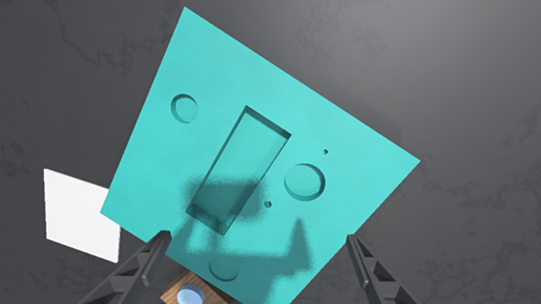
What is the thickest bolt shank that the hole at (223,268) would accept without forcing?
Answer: 3.1 cm.
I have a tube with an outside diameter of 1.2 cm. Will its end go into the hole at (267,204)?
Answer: No.
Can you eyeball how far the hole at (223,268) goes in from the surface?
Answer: 0.3 cm.
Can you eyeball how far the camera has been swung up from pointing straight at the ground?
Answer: 18 deg.
